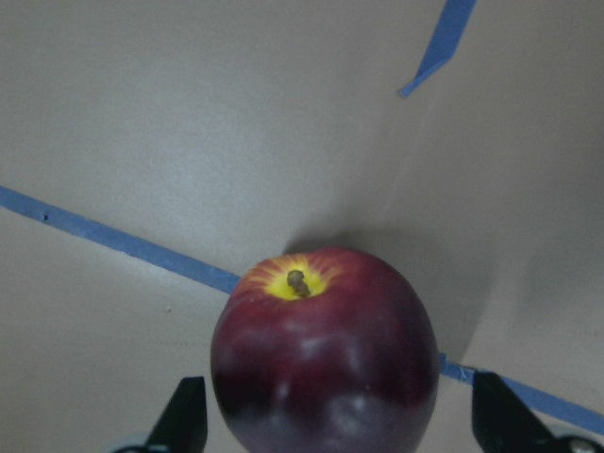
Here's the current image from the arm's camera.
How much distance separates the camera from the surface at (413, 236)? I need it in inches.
7.1 inches
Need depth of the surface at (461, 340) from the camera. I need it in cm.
18.8 centimeters
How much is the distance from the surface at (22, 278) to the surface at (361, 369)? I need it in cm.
17.5 centimeters
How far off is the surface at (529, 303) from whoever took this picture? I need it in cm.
18.0 centimeters
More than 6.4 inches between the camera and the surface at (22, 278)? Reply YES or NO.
YES
